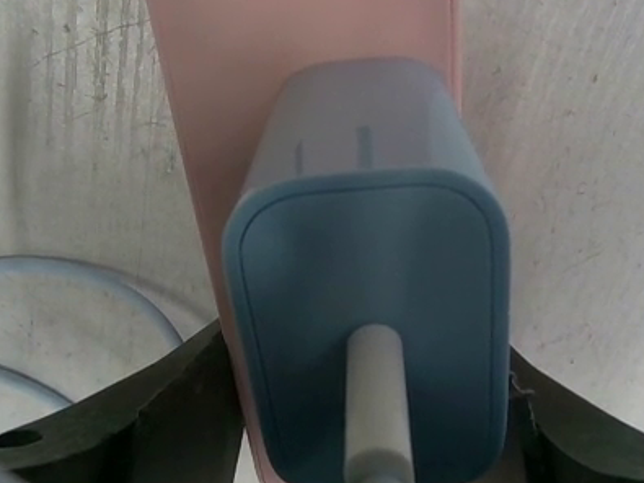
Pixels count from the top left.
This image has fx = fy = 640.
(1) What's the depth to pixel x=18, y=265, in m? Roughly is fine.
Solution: approximately 0.15 m
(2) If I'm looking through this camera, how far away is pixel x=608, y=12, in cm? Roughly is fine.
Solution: approximately 12 cm
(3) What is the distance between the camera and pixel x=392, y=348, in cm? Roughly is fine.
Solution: approximately 8 cm
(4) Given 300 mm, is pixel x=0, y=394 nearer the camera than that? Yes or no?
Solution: yes
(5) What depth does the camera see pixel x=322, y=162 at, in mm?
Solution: approximately 75 mm
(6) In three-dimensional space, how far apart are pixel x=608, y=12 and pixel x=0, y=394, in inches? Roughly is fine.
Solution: approximately 6 in
